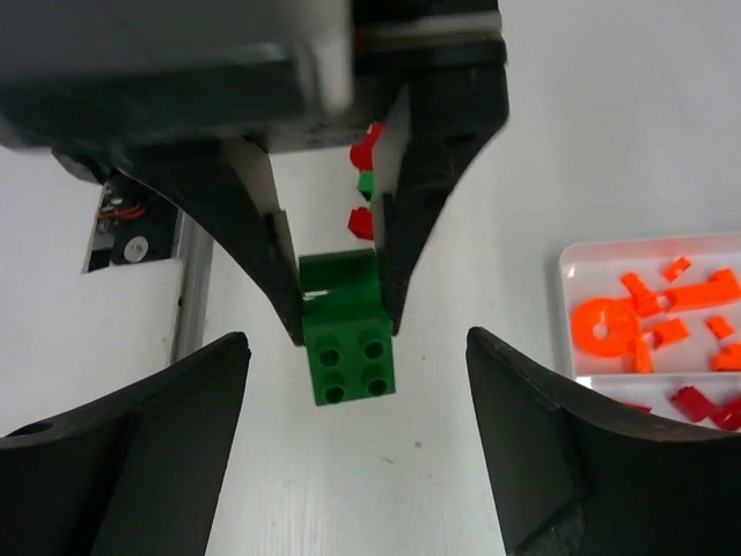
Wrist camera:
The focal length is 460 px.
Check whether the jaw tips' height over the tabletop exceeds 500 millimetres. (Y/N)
N
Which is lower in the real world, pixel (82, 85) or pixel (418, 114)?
pixel (418, 114)
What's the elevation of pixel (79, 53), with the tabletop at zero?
362 millimetres
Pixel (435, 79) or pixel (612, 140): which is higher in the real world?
pixel (435, 79)
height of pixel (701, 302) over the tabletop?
19 millimetres
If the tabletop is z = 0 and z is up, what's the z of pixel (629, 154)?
0 millimetres
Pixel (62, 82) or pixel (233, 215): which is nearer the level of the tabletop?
pixel (233, 215)
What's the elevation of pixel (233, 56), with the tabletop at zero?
357 millimetres
